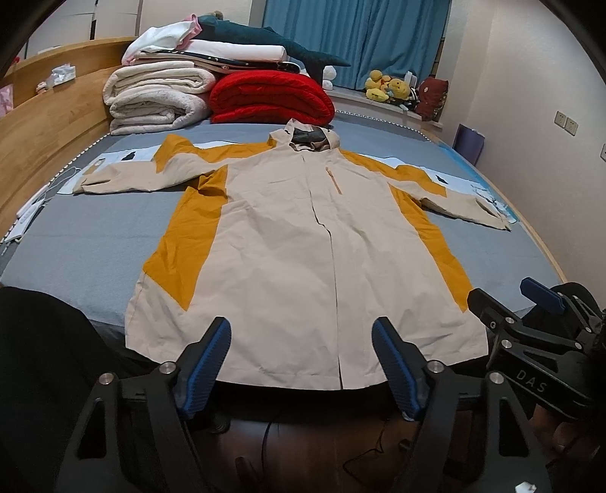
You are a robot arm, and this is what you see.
Camera distance of the spot at (188, 194)?
(A) 461mm (B) 715mm
Answer: (A) 461mm
For this image, determine the depth of the spot at (300, 365).
(A) 267mm (B) 503mm
Answer: (A) 267mm
Give the depth of the spot at (253, 321) relative to the camera.
(A) 166mm (B) 287mm (C) 498mm
Answer: (B) 287mm
The spot at (275, 298) and the spot at (461, 268): which is further from the camera?
(A) the spot at (461, 268) (B) the spot at (275, 298)
Answer: (A) the spot at (461, 268)
For the spot at (335, 446) and the spot at (297, 145), whose distance to the camera is larger?
(A) the spot at (335, 446) (B) the spot at (297, 145)
Answer: (B) the spot at (297, 145)
